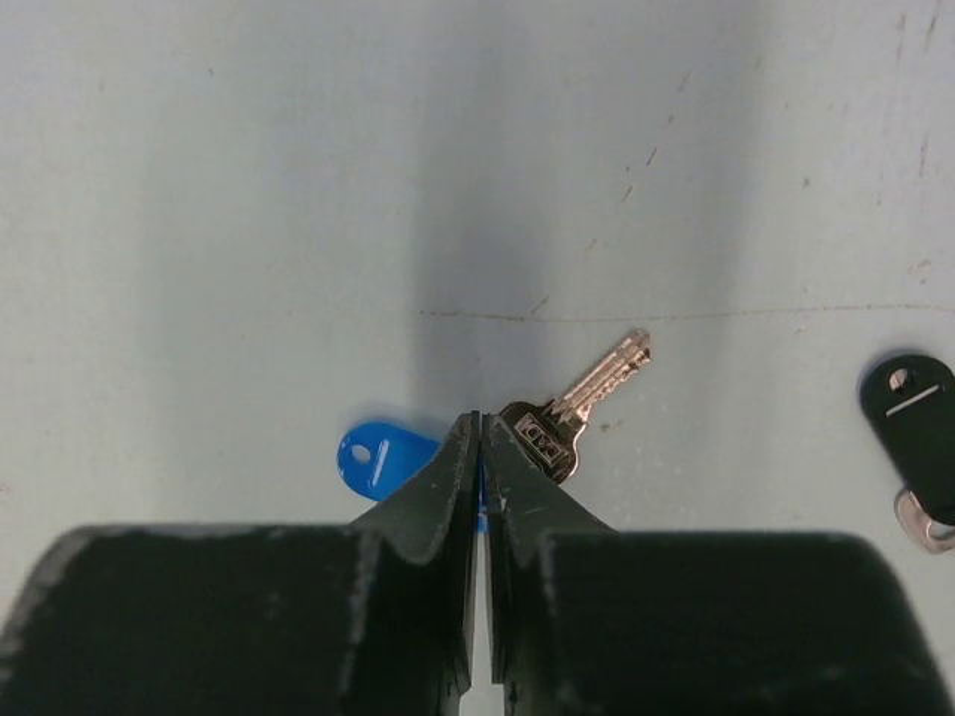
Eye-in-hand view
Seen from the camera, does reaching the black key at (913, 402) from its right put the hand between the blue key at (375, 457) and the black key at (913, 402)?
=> no
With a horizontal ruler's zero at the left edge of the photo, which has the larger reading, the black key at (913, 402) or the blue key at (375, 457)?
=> the black key
